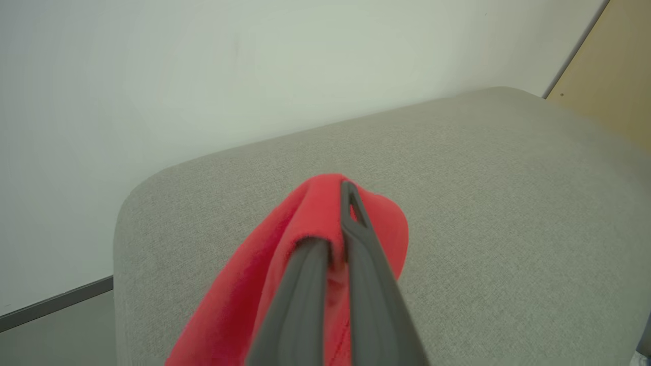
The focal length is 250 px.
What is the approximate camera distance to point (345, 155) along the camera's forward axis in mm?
397

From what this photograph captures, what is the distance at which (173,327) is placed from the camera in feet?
0.701

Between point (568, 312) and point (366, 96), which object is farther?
point (366, 96)

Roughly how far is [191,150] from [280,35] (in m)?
0.238

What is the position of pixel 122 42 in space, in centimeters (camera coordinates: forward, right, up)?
(28.1, -23.7, 16.2)

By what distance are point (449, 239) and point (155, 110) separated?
435 millimetres

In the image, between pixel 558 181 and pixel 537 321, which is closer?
pixel 537 321

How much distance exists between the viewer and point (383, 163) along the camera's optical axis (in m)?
0.393

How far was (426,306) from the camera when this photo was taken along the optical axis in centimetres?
24.3

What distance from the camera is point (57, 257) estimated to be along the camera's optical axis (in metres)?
0.462

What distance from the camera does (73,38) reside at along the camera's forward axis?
25.8 cm

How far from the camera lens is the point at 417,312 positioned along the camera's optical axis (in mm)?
238

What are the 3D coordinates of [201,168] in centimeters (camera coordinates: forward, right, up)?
(35.6, -17.7, 1.9)

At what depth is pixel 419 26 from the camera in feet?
1.440

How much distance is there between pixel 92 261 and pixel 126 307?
40.1 centimetres

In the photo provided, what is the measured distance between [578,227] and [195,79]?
0.583m

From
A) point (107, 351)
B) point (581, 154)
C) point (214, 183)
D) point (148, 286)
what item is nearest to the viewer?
point (148, 286)

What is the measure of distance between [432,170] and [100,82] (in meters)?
0.468

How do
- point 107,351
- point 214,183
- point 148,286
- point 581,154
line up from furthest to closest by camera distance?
1. point 581,154
2. point 107,351
3. point 214,183
4. point 148,286

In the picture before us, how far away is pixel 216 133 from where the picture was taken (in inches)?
16.73

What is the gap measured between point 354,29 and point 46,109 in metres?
0.432

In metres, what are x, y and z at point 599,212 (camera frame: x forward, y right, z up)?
(0.375, 0.430, -0.049)
